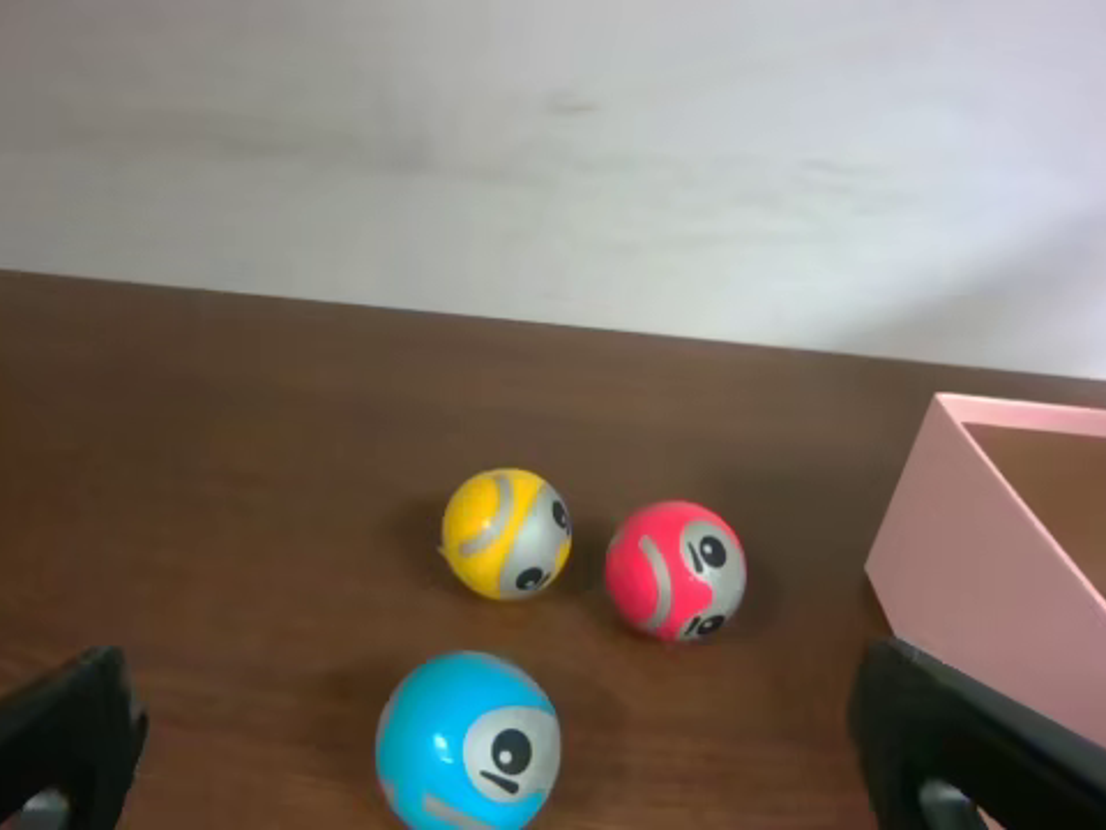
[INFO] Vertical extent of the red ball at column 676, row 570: 5.8 cm
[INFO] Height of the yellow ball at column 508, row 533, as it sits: 5.9 cm
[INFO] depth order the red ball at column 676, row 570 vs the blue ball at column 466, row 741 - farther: the red ball
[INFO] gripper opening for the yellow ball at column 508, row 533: 5.6 cm
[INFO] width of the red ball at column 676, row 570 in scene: 5.7 cm
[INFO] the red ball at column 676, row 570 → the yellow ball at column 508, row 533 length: 7.1 cm
